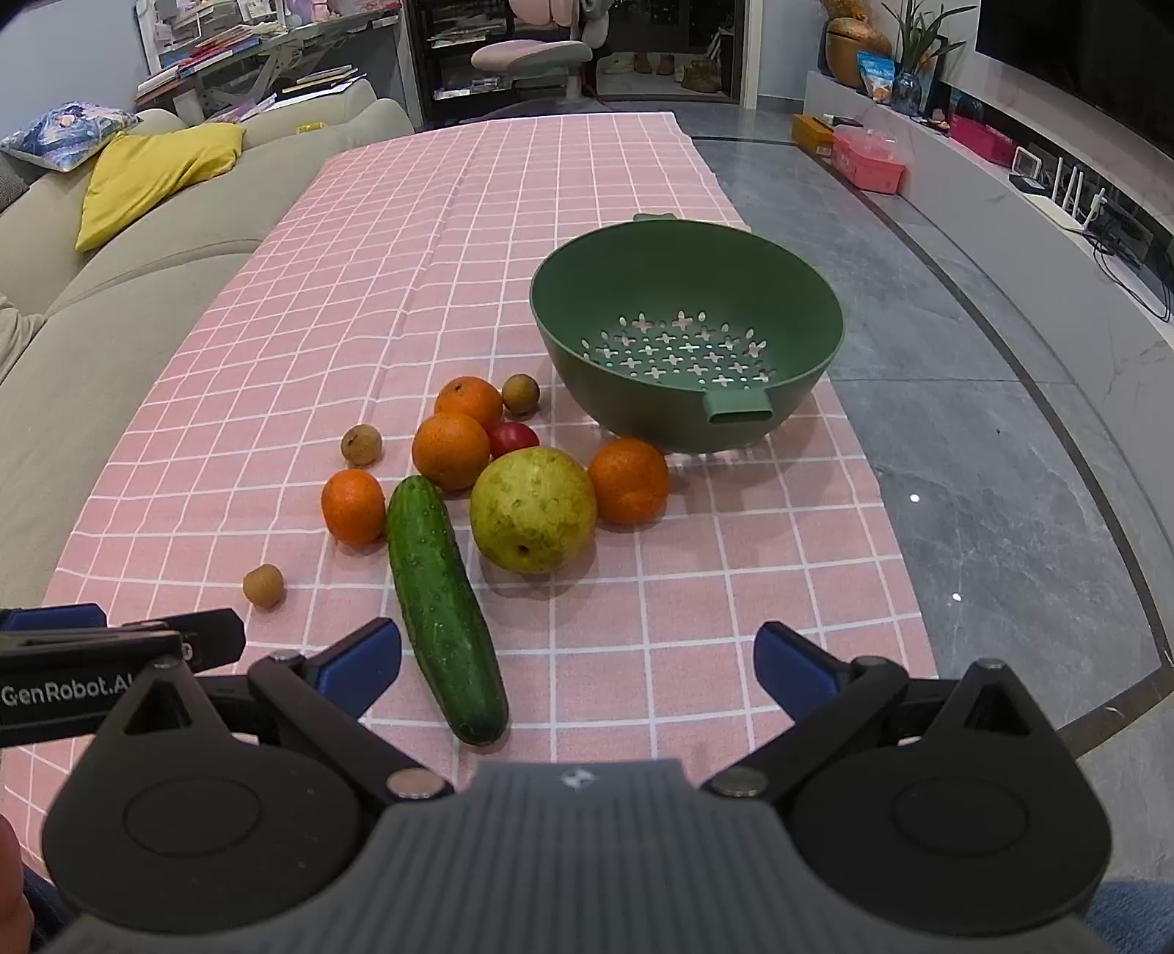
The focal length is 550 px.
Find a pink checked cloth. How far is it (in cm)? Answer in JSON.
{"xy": [389, 286], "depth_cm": 48.7}
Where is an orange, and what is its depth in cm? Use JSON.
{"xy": [629, 472], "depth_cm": 28.7}
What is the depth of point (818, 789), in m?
0.05
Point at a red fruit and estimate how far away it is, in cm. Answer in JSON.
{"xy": [507, 432], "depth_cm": 32.8}
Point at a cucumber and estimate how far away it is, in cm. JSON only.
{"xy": [446, 627], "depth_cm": 24.1}
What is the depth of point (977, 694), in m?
0.07
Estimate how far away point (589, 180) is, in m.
0.63
